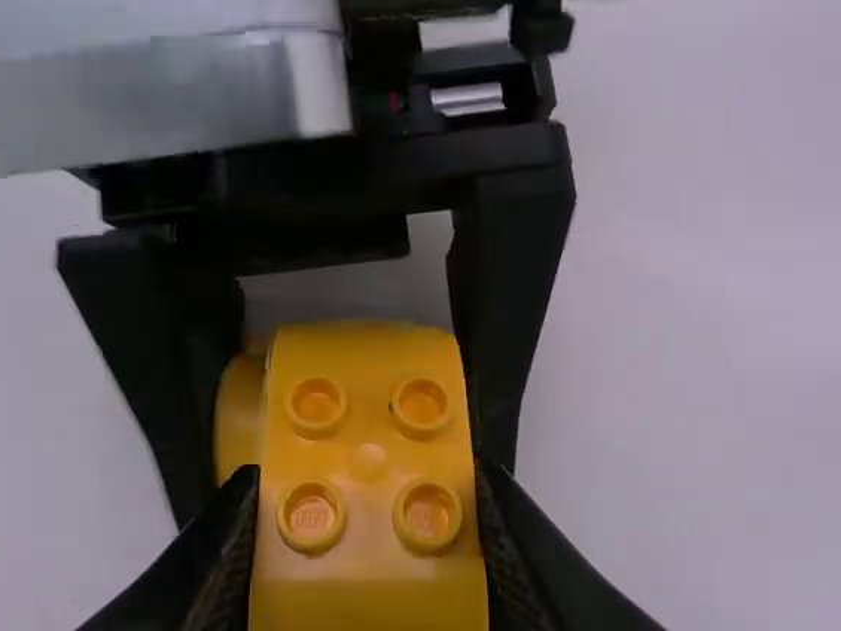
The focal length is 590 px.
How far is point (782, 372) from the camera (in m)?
0.172
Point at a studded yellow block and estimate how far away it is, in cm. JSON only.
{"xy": [366, 545], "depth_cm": 7.9}
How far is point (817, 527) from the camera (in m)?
0.147
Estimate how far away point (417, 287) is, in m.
0.187
